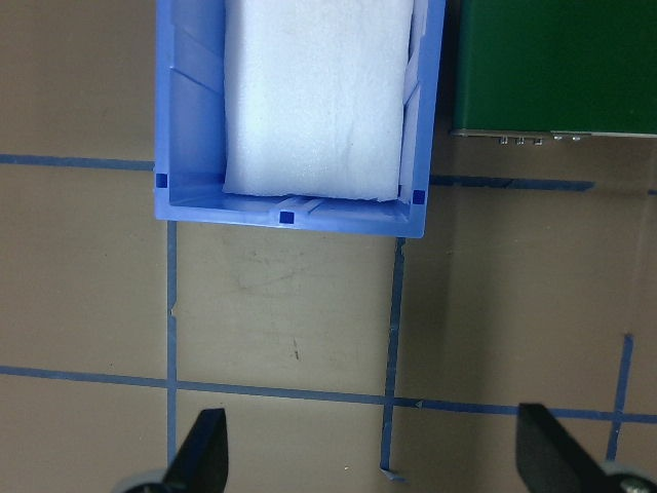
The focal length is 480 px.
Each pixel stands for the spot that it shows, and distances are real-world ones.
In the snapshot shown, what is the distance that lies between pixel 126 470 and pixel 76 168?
1.131ft

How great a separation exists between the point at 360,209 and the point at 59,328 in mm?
367

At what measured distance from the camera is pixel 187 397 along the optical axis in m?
0.528

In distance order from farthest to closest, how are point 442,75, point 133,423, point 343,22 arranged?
point 133,423 > point 442,75 > point 343,22

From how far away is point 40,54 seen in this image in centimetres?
48.1

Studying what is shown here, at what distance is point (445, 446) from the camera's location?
51.8cm

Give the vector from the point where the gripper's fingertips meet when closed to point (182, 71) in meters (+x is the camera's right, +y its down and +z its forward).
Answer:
(-0.124, -0.189, 0.195)

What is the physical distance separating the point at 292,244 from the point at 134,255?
0.555 feet

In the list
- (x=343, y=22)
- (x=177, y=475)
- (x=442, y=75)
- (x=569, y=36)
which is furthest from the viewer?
(x=442, y=75)

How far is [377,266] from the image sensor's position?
492 millimetres

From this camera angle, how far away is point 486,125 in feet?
1.291

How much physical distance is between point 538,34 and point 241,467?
521 millimetres

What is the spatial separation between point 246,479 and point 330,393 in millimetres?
142

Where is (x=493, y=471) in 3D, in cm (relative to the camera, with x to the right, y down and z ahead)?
(17.7, 24.4, 51.8)

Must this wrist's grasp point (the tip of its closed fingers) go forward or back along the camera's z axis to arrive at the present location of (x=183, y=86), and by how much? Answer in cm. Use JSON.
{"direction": "forward", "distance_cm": 20.1}

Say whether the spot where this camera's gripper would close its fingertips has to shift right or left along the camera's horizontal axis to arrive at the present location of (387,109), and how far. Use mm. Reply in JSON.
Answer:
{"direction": "right", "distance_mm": 39}

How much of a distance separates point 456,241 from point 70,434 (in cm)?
48.4

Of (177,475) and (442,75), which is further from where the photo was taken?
(442,75)

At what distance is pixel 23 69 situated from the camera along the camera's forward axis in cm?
48.5

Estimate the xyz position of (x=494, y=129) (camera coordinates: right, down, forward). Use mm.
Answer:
(135, -98, 394)

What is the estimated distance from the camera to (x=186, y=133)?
0.373 metres

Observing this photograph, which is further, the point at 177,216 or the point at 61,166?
the point at 61,166

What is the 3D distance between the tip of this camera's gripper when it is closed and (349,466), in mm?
412

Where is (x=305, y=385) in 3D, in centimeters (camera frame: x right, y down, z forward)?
(-2.8, 14.9, 51.7)

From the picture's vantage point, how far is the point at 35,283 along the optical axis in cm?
52.0

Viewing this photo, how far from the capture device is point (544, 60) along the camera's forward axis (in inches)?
15.12

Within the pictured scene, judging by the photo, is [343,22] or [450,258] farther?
[450,258]
